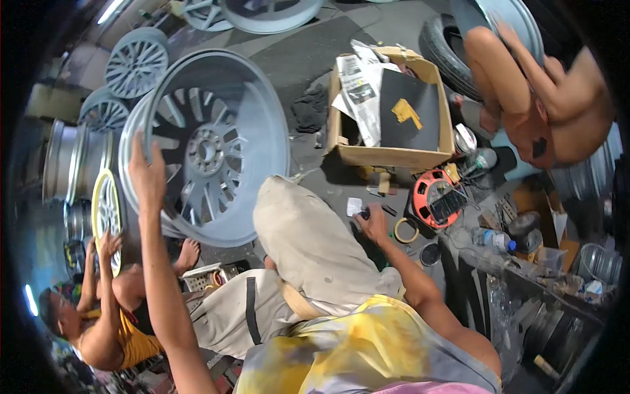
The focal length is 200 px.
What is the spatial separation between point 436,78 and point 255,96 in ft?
2.07

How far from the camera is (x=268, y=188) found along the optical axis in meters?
0.31

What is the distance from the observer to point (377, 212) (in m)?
0.61

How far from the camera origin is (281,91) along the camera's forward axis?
31.12 inches

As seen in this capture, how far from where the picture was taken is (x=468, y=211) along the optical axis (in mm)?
672

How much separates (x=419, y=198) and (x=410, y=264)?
10.58 inches

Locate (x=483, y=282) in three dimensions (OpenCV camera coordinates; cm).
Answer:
(54.1, 25.7, 46.8)

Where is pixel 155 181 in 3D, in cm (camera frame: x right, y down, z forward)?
(-25.5, -3.6, 23.1)

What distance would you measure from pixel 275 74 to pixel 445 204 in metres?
0.91

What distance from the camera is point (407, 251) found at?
2.289 ft

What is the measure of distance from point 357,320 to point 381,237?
0.995ft

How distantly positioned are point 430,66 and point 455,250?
66.2 cm

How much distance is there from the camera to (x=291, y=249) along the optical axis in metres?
0.29

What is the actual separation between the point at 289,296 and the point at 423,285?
29.4 centimetres

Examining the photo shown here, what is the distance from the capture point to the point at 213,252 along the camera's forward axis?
848 mm

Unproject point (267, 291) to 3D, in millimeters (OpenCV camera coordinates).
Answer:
(-127, 208, 442)

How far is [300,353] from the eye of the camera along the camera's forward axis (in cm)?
29.2

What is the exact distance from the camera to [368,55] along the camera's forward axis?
49.5 cm
